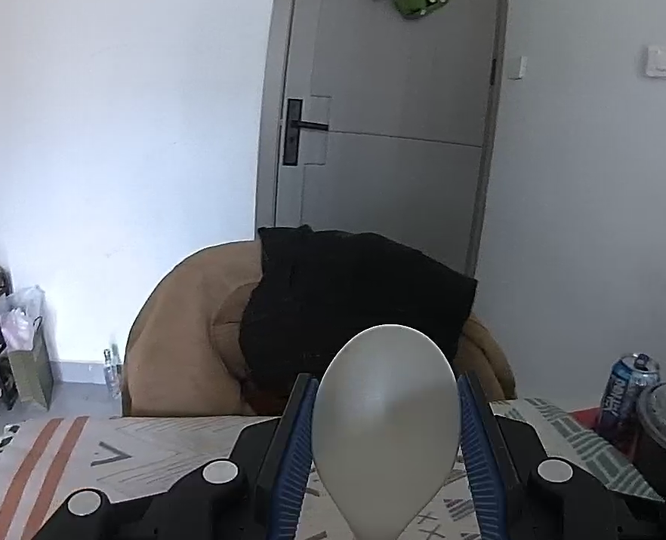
real distance the white spoon located at (383, 428) to the spot at (139, 421): 0.45 m.
straight-line distance the spot at (158, 68) to the blue can located at (625, 397): 1.60 m.
depth to the blue can located at (625, 397): 0.44 m.
sensor-to-spot at (457, 523) distance: 0.36 m.
the white spoon located at (383, 428) distance from lens: 0.11 m.
distance from camera to the spot at (377, 10): 1.47 m.
the spot at (522, 126) z distance from camera: 1.48 m.
